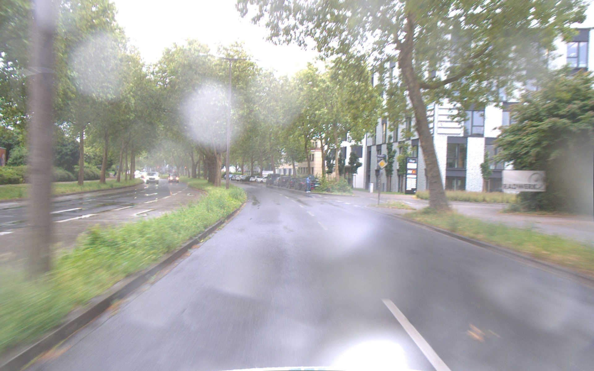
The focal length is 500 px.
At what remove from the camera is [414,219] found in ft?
62.8

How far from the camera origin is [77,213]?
763 inches

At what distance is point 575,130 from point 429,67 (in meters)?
10.9

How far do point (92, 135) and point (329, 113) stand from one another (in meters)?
28.6

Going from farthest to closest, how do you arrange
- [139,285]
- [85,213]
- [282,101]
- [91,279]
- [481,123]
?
[481,123] → [282,101] → [85,213] → [139,285] → [91,279]

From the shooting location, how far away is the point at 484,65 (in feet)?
69.5

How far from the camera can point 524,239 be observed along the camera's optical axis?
11.8 meters

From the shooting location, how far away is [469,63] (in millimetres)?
21572

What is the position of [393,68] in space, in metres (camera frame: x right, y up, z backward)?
(4.80, 5.71, -26.23)

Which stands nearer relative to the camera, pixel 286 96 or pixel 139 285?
pixel 139 285

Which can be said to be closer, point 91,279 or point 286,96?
point 91,279

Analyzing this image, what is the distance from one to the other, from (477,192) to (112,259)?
4193 centimetres

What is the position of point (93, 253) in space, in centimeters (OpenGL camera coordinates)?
(-317, -104, -760)

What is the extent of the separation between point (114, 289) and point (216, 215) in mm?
9995

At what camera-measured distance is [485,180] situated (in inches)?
2085

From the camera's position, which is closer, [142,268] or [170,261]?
[142,268]

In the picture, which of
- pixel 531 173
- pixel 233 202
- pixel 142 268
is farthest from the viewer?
pixel 531 173

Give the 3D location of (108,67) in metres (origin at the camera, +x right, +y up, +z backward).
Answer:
(-15.75, 8.91, -40.70)

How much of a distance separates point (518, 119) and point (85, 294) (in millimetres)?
32156

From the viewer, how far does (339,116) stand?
5343 centimetres

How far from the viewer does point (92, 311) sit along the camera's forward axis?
5.42 metres

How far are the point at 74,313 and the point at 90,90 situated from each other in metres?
42.0

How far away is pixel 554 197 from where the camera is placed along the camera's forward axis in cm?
2974
